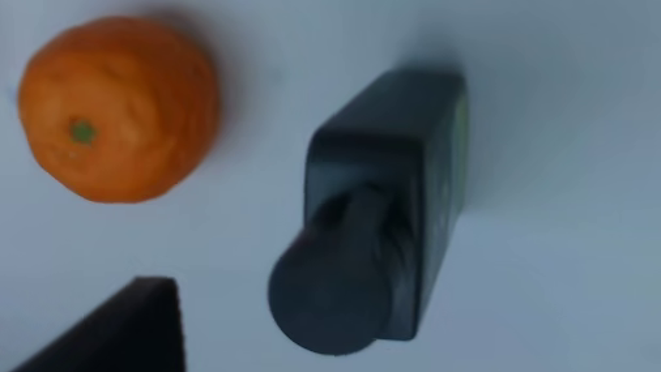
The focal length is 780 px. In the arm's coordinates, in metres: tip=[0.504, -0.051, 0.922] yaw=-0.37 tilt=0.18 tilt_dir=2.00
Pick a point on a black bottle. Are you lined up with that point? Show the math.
Black bottle: pixel (372, 214)
Where the gripper would land: (490, 59)
Gap right in the picture ≈ -0.024 m
Gap up in the picture ≈ -0.015 m
Picture right, in the arm's axes = (cos(yaw), sin(yaw)) = (cos(-0.37), sin(-0.37)) = (0.932, -0.362)
Picture up, in the arm's axes = (-sin(yaw), cos(yaw)) = (0.362, 0.932)
Move = gap right × picture right + gap up × picture up = -0.024 × (0.932, -0.362) + (-0.015) × (0.362, 0.932) = (-0.028, -0.005) m
Target = tip + move = (0.504, -0.051) + (-0.028, -0.005) = (0.476, -0.056) m
Length of the move = √((-0.028)² + (-0.005)²) = 0.028 m
Lined up (within 0.02 m)? 0.028 ≥ 0.02, so no
